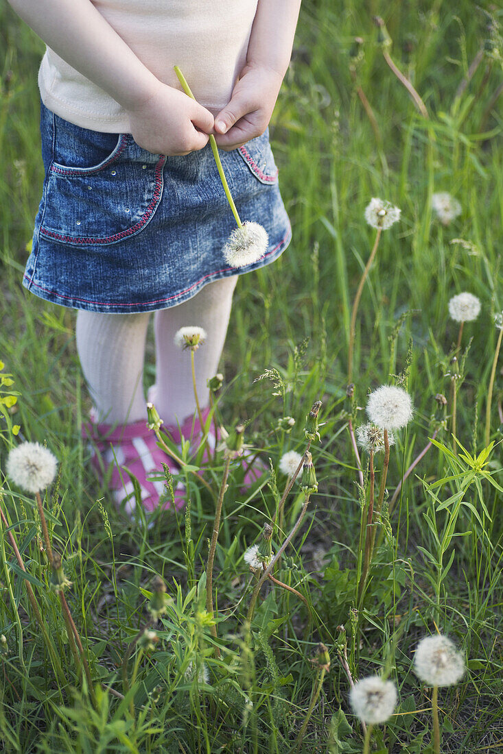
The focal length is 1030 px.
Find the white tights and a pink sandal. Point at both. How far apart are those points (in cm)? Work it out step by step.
White tights: pixel (173, 364), depth ≈ 105.8 cm
Pink sandal: pixel (135, 461), depth ≈ 106.4 cm
Difference across the image ≈ 10.8 cm
Depth difference = 106.4 - 105.8 = 0.6 cm
Distance = sqrt(difference across the image^2 + depth difference^2) = sqrt(10.8^2 + 0.6^2) = 10.8 cm
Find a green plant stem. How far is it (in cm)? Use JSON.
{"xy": [214, 548], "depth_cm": 77.2}
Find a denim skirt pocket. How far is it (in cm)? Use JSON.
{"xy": [98, 187], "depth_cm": 86.8}
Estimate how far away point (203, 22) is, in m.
0.83
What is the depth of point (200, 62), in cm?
84.9
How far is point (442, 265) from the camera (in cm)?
120.7
